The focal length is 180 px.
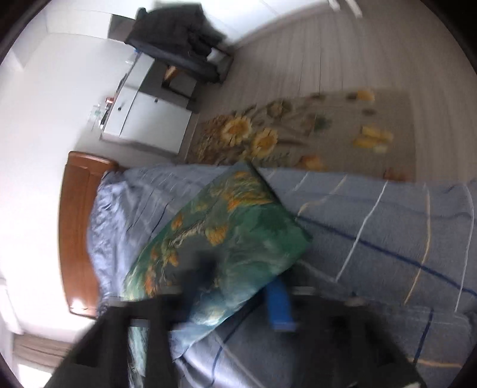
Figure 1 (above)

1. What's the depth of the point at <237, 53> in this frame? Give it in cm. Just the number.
120.6
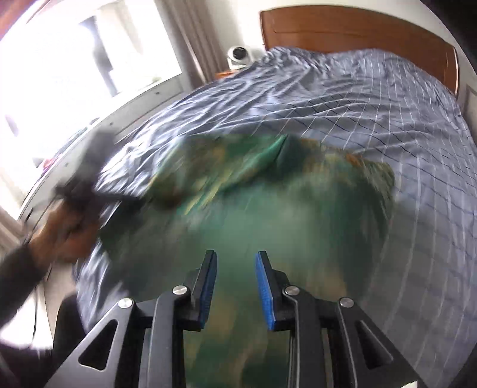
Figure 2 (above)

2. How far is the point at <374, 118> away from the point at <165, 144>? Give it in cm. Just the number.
61.6
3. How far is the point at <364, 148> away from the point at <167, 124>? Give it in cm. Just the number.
60.4
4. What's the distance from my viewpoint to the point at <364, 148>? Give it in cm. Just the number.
30.2
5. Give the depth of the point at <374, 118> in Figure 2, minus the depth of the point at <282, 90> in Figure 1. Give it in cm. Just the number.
-41.3
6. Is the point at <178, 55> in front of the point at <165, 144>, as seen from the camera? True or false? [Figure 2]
false
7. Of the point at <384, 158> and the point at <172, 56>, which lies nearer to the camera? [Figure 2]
point at <384, 158>
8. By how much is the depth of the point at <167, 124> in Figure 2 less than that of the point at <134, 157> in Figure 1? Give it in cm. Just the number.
100.9
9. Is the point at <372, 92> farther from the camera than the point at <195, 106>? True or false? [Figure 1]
false
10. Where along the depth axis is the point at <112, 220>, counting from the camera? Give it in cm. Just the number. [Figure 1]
101.8
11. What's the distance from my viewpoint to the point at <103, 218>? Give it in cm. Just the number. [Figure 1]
106.4
